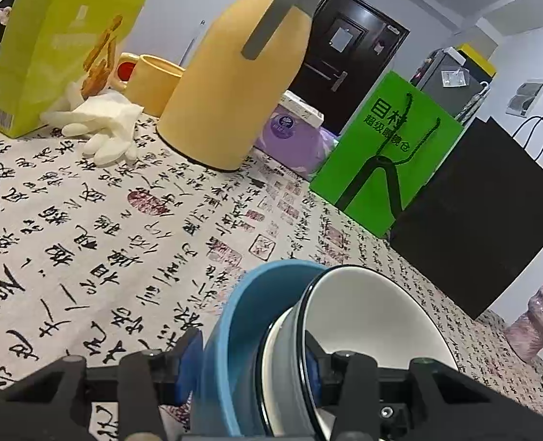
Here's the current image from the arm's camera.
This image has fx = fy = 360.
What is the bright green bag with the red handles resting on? Its handles are black, and it's on the table.
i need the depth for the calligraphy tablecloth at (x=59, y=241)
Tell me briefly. Somewhere near 24.4 cm.
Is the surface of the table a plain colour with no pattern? No, it is covered in printed characters and red seal-like marks.
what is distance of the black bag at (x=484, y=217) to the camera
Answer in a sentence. Its depth is about 63.0 cm.
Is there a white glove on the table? Yes, near the yellow mug.
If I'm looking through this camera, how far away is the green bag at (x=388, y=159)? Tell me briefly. Roughly 65.1 cm from the viewpoint.
